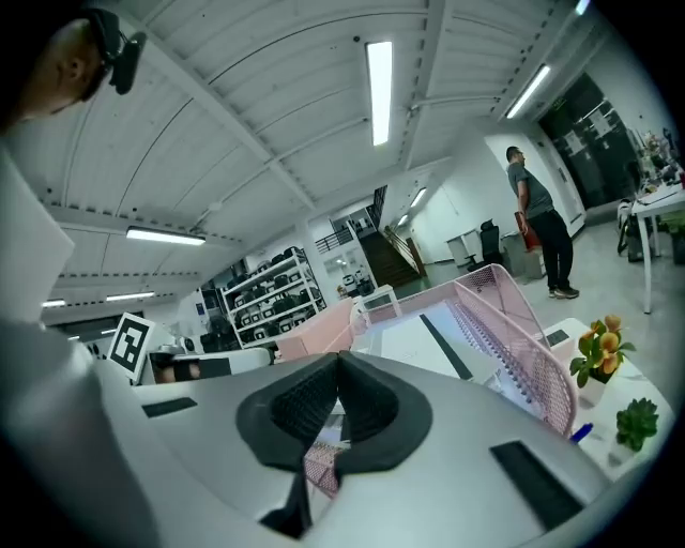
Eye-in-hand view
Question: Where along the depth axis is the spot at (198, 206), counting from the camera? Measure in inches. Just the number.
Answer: 70.3

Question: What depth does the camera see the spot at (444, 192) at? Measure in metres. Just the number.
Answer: 3.369

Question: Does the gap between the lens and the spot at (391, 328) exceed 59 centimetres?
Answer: No

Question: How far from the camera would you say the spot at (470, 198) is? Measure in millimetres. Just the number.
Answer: 2683

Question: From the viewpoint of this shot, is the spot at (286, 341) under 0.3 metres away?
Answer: Yes

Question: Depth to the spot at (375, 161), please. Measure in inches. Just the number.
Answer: 101.0

